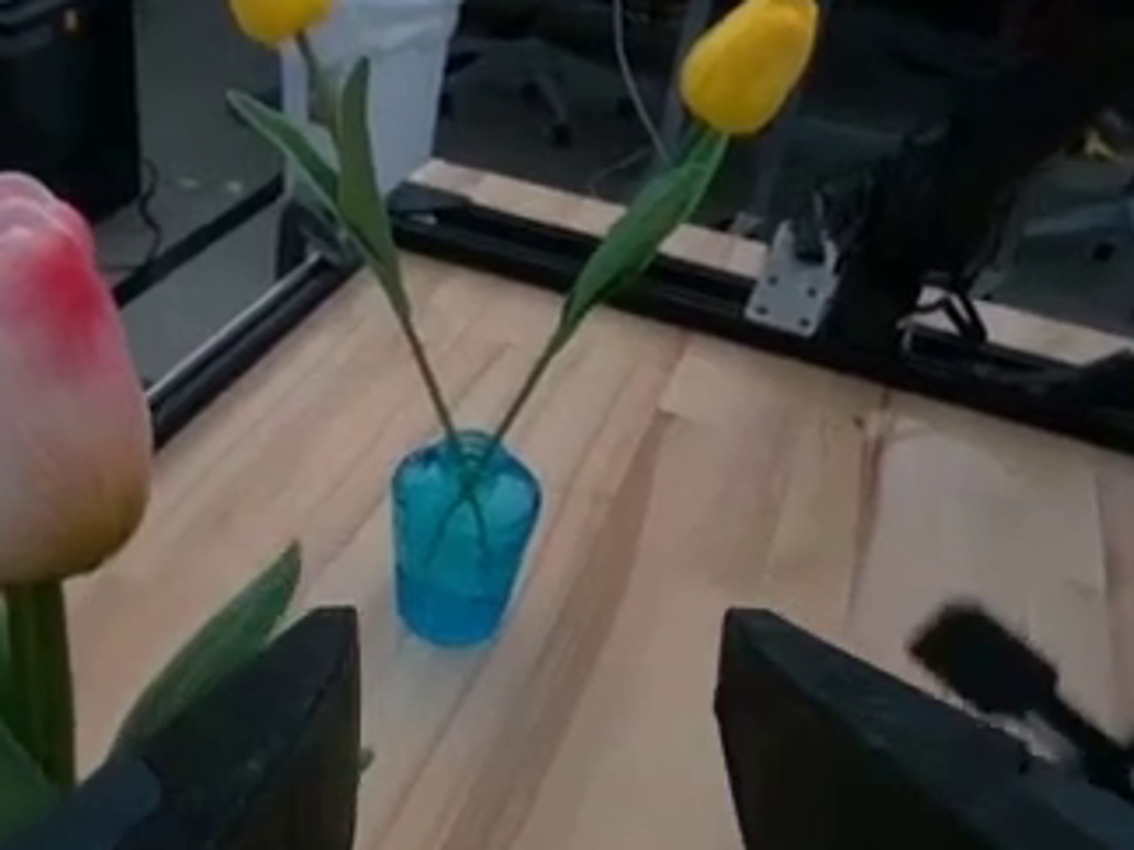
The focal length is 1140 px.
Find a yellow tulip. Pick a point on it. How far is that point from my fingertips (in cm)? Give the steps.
Where the fingertips would meet: at (556, 669), depth ≈ 11.0 cm
Yellow tulip: at (736, 78), depth ≈ 35.3 cm
Ahead = object depth - fingertip depth = 35.3 - 11.0 = 24.3 cm
Right of the fingertips ≈ 7.9 cm
Down from the fingertips ≈ -14.2 cm
Distance = sqrt(ahead^2 + right^2 + down^2) = sqrt(24.3^2 + 7.9^2 + (-14.2)^2) = 29.2 cm
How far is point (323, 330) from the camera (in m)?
0.774
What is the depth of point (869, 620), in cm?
59.8
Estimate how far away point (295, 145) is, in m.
0.437
